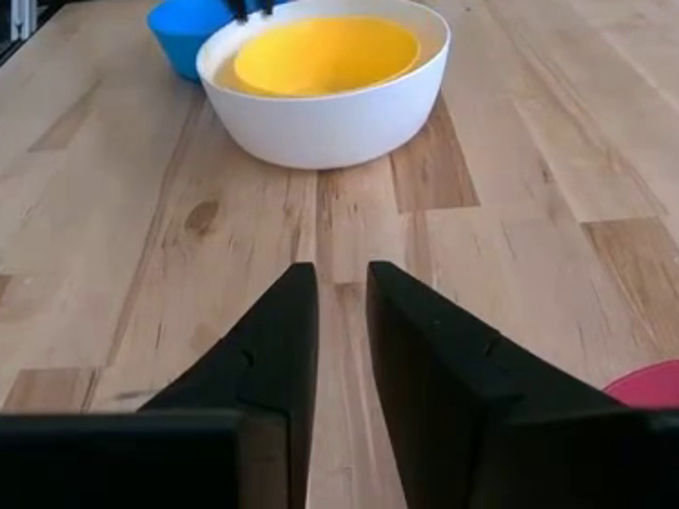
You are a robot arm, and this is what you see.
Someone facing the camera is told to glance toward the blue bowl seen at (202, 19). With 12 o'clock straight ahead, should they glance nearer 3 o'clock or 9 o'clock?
3 o'clock

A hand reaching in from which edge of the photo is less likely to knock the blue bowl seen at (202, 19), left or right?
right

